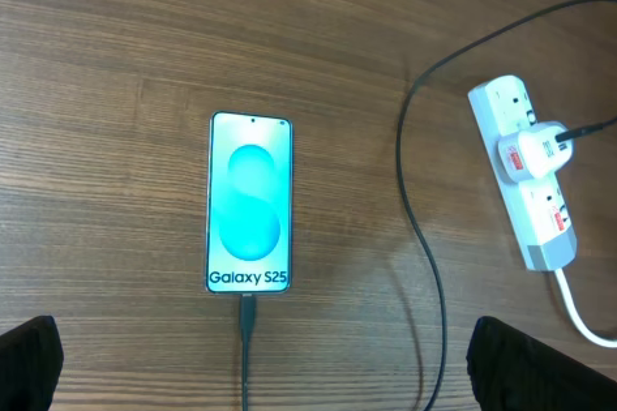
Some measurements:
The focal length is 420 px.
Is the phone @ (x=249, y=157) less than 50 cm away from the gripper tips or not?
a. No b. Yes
b

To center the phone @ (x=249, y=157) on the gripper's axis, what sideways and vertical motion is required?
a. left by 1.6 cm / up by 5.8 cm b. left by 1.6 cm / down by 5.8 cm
b

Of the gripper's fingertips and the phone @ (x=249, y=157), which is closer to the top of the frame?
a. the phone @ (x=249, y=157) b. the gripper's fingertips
a

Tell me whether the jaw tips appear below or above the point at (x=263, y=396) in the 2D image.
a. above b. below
a

